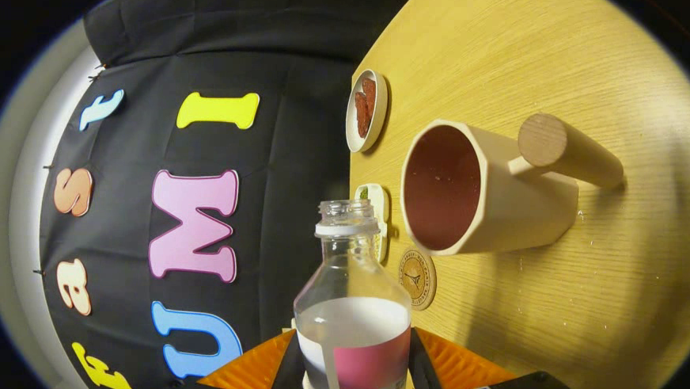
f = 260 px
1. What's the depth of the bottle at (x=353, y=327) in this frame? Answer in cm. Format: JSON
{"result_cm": 9.6}
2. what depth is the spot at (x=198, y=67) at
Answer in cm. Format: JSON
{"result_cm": 76.8}
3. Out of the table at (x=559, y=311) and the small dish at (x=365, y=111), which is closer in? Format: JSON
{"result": "table"}
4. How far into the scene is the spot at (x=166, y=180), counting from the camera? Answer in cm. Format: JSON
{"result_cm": 64.6}
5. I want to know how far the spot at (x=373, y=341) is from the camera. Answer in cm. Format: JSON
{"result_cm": 9.4}
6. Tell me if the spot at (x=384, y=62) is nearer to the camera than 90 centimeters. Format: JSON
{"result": true}
